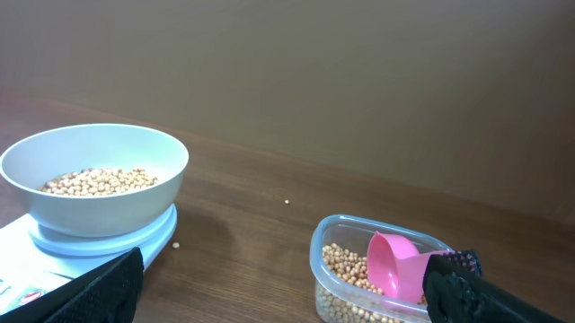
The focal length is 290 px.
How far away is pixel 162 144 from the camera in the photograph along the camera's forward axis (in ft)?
1.229

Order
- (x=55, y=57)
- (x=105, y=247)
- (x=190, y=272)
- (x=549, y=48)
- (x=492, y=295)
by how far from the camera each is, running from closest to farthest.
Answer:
1. (x=492, y=295)
2. (x=105, y=247)
3. (x=190, y=272)
4. (x=549, y=48)
5. (x=55, y=57)

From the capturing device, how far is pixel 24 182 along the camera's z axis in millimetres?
288

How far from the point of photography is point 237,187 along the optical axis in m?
0.489

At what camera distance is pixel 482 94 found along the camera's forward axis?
20.77 inches

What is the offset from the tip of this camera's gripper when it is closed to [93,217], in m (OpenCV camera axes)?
(-0.166, 0.015, 0.157)

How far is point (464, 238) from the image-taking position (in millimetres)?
482

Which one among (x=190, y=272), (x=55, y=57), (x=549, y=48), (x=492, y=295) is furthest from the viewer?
(x=55, y=57)

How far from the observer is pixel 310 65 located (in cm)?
55.7

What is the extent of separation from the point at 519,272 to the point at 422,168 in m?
0.241

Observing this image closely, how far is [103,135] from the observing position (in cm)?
36.6

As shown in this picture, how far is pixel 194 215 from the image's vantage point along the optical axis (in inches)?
15.84

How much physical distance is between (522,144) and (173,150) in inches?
24.55

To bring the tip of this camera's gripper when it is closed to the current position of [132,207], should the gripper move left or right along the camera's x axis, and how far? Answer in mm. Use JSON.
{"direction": "left", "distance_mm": 139}

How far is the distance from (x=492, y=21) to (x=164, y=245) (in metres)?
0.606

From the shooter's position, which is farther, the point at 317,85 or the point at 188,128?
the point at 188,128

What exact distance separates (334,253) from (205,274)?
0.145m

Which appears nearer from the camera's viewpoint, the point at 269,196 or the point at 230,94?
the point at 269,196

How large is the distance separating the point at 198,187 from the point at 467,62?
51.2 cm

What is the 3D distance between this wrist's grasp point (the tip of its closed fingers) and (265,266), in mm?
266

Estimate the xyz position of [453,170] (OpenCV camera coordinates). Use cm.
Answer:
(34.7, 1.9, 59.6)

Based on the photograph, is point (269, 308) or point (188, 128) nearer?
point (269, 308)

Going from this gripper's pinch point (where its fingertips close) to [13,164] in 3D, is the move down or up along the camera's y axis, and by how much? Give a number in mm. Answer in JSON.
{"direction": "up", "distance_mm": 31}

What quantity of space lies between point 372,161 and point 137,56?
541mm

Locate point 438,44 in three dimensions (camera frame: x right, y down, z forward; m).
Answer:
(0.270, -0.204, 0.506)

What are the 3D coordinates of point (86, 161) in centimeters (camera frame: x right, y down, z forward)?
(-24.6, 0.1, 35.9)

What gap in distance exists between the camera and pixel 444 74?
0.525 metres
